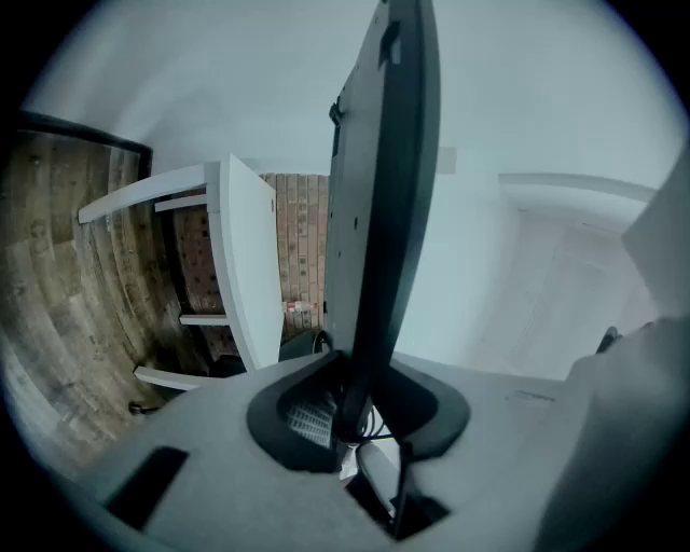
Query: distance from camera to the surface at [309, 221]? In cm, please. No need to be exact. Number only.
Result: 93
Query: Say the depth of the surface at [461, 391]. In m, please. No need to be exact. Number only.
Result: 0.05
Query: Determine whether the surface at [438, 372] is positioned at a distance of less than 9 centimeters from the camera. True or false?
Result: True
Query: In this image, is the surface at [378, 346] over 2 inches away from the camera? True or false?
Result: True
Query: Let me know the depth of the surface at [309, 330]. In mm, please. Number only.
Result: 1146
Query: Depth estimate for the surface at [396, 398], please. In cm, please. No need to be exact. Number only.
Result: 7
